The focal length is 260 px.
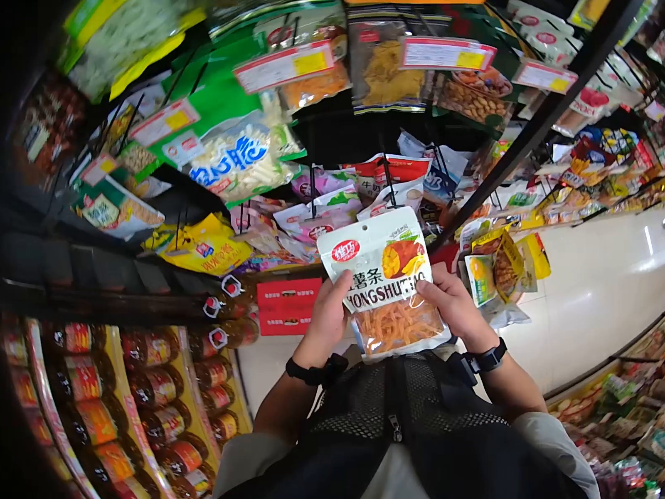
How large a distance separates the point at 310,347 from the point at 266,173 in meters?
0.304

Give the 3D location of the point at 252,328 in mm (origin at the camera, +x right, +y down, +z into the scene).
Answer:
(-464, 437, 1359)

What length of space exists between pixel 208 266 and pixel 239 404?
851 millimetres

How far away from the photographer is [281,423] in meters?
0.338

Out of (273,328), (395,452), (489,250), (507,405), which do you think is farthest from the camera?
(273,328)

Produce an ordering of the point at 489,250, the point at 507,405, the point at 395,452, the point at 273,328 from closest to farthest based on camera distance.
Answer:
the point at 395,452 → the point at 507,405 → the point at 489,250 → the point at 273,328

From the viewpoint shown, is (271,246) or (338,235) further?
(271,246)

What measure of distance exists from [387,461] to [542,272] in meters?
0.844

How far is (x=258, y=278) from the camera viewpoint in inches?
51.64

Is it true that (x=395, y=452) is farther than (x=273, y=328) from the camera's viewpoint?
No

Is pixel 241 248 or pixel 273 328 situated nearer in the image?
pixel 241 248

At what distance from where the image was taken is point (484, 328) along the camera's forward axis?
328mm

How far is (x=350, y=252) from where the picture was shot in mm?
387

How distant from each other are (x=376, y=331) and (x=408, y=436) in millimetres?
189

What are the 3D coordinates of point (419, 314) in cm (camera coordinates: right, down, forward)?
(13.6, 10.5, 38.0)

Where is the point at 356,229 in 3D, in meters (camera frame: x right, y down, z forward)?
(0.035, -0.030, 0.385)

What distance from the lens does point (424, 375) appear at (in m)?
0.331

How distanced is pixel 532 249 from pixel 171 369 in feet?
4.889

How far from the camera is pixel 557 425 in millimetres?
188

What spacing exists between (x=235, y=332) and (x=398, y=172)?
3.663 ft

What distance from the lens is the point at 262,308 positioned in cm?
123.3

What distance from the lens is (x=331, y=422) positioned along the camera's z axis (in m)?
0.245

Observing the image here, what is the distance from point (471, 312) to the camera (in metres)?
0.330
